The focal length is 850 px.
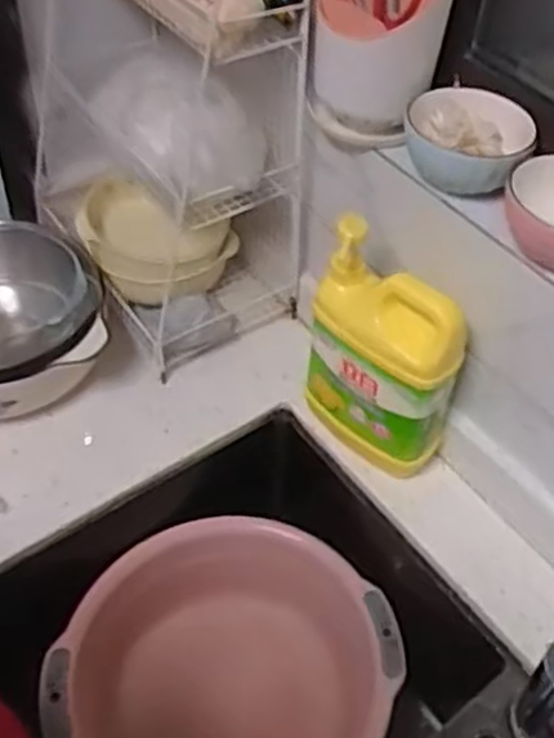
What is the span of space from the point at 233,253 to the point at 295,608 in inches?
16.04

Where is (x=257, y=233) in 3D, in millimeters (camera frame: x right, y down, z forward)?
(-24, -165, 1024)

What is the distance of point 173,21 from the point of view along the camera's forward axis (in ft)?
2.443

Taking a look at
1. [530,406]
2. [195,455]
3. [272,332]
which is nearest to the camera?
[530,406]

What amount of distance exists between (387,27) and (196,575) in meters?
0.591

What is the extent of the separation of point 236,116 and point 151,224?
0.827 feet

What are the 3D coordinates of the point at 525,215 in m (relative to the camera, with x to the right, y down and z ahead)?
(0.198, -0.122, 0.655)

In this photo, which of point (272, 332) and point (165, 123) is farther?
point (272, 332)

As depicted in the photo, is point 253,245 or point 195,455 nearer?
point 195,455

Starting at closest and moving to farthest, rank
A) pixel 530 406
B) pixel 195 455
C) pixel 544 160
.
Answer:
pixel 544 160 → pixel 530 406 → pixel 195 455

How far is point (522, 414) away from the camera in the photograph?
776 millimetres

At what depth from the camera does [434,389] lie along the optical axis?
76.5cm

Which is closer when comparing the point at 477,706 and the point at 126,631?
the point at 477,706

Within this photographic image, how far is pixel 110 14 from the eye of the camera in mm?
1010

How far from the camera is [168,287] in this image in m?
0.964

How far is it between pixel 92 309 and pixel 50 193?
264mm

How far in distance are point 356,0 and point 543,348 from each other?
1.306 ft

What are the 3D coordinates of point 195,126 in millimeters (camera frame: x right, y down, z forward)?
(-76, -224, 775)

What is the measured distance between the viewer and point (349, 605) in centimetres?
92.0

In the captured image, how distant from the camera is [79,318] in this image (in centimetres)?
87.9

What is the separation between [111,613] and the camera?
36.01 inches

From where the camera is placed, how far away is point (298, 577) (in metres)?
0.934

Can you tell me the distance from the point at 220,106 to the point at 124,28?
0.279 metres
